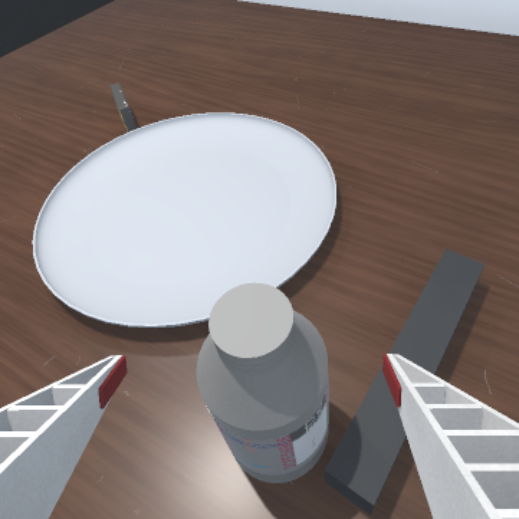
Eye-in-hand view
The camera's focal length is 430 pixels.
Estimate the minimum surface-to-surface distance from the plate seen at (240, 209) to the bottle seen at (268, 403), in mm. Roughly 41 mm
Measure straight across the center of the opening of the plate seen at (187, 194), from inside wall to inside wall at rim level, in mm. Roughly 231 mm
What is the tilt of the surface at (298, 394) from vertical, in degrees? Roughly 33°
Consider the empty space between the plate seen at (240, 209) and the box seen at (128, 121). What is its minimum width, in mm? Roughly 14 mm
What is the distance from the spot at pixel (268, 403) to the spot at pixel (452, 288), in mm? Roughly 148 mm
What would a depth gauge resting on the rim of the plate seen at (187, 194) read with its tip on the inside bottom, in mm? Roughly 15 mm
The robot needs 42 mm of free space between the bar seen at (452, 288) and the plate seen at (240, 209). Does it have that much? Yes
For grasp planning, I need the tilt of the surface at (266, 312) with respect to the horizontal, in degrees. Roughly 0°
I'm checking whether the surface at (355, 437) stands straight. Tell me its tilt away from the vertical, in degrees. Roughly 90°
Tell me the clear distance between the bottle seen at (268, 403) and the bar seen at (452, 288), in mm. Roughly 7 mm
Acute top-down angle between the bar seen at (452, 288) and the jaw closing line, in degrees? Roughly 55°
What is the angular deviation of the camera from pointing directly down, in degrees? Roughly 39°
